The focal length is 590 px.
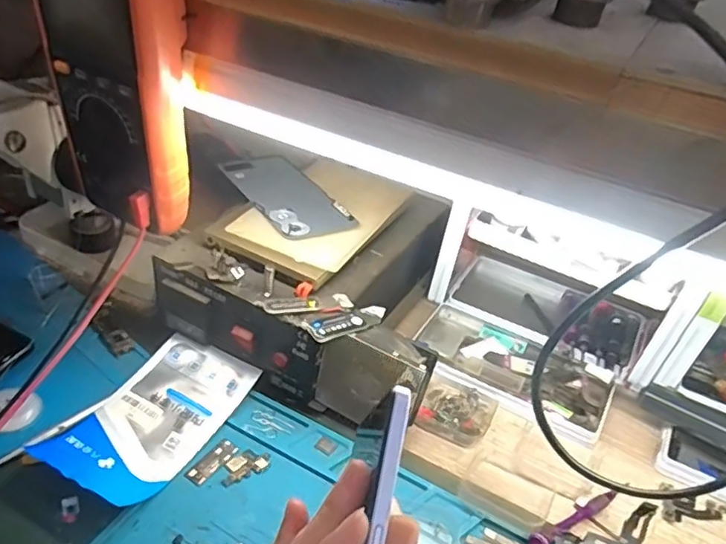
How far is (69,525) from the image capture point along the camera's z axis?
1.175 feet

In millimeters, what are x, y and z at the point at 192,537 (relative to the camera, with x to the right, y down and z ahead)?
(-114, 178, 362)

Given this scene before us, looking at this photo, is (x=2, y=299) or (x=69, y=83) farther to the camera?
(x=2, y=299)

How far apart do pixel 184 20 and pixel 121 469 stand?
0.299m

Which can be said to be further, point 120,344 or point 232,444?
point 120,344

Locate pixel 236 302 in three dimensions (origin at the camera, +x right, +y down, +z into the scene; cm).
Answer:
(-10.1, 2.6, 45.5)

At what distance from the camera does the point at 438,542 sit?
1.271ft

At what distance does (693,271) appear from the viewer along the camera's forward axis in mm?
508

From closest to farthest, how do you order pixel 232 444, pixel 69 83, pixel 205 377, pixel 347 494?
pixel 347 494 → pixel 69 83 → pixel 232 444 → pixel 205 377

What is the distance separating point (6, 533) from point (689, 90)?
0.450 metres

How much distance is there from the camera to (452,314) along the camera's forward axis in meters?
0.610

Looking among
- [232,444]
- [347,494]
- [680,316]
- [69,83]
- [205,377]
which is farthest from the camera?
[680,316]

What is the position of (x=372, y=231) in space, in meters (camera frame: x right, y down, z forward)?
(0.006, -0.032, 0.521)

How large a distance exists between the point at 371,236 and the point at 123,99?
23.0 centimetres

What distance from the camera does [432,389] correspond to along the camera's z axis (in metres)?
0.524

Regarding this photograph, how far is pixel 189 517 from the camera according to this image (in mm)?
374

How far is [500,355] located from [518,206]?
0.136 meters

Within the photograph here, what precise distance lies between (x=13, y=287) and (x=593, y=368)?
54.0 cm

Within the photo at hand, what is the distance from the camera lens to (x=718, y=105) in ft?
0.896

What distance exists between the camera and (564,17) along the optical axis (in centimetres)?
32.8

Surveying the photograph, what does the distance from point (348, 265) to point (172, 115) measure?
0.190m

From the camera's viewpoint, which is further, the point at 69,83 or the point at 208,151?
the point at 208,151

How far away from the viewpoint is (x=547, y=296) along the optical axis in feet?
2.158
